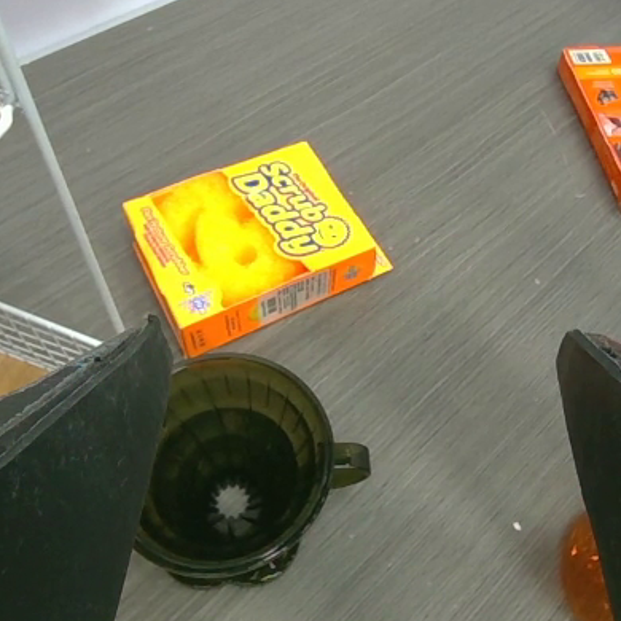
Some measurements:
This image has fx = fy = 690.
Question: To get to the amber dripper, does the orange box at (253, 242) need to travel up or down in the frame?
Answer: Down.

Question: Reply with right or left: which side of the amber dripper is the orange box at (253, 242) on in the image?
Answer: Left.

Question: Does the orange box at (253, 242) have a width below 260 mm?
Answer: Yes.

